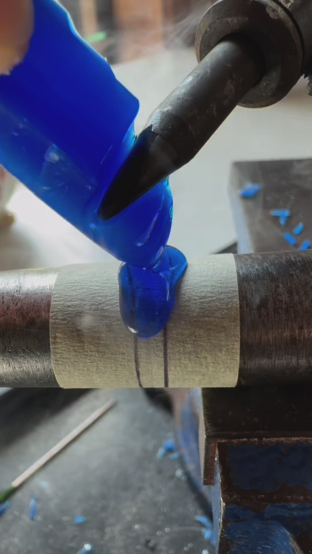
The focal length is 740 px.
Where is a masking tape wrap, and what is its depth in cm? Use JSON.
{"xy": [148, 359], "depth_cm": 9.4}
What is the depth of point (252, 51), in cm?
7.8
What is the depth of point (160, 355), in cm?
9.4
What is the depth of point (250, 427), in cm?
9.4
